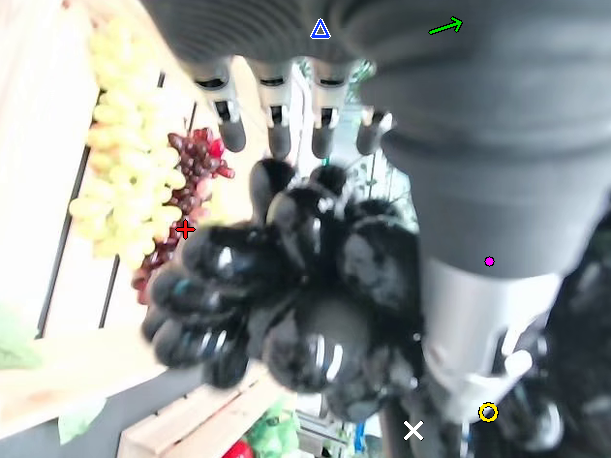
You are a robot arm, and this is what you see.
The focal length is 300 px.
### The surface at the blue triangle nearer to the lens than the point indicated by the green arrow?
No.

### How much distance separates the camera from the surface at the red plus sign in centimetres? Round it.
It's 41 centimeters away.

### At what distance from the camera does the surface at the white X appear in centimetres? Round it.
The camera is 11 centimeters from the surface at the white X.

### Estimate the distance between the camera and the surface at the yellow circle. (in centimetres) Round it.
11 centimeters or so.

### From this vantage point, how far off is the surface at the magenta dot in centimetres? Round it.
Somewhere near 6 centimeters.

